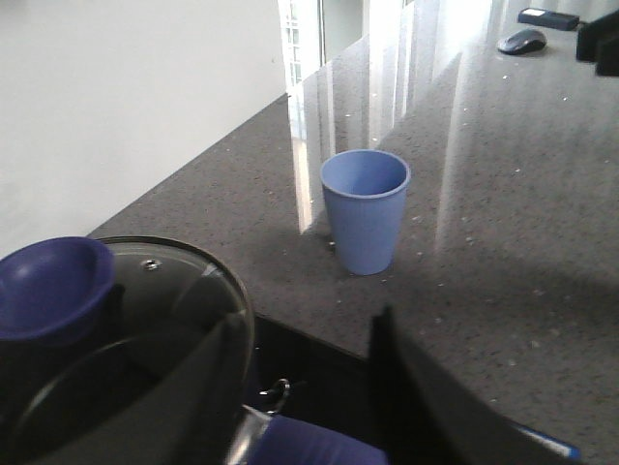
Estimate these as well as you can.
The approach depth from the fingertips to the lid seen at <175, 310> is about 13.1 centimeters.
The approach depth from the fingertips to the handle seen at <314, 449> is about 5.2 centimeters.
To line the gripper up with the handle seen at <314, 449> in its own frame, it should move 0.3 centimeters right and 8.7 centimeters down.
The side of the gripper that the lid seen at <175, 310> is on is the left.
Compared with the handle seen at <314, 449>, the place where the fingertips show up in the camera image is higher.
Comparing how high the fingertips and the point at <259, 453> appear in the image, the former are higher.
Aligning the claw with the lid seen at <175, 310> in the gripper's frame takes 7.2 centimeters left and 7.0 centimeters down.
